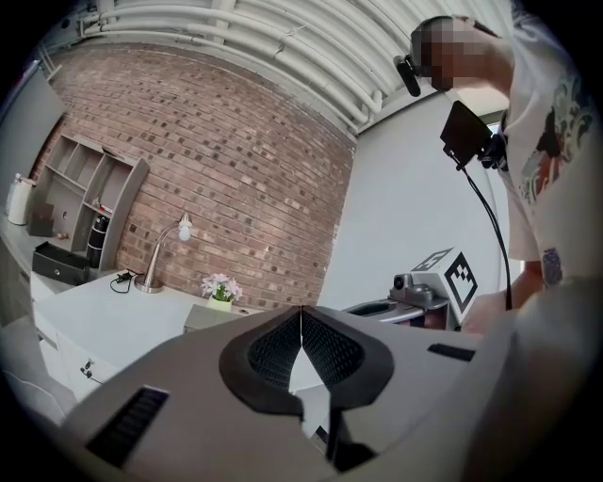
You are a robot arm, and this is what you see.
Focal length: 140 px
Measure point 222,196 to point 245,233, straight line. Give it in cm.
Just about 26.5 cm.

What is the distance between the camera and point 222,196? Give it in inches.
30.2 in.

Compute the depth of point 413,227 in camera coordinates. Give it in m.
Maybe 0.715 m.

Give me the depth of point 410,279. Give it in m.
Maybe 0.159 m.

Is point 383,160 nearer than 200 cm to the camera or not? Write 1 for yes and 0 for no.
1

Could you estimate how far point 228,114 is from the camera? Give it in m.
Close to 0.752 m.

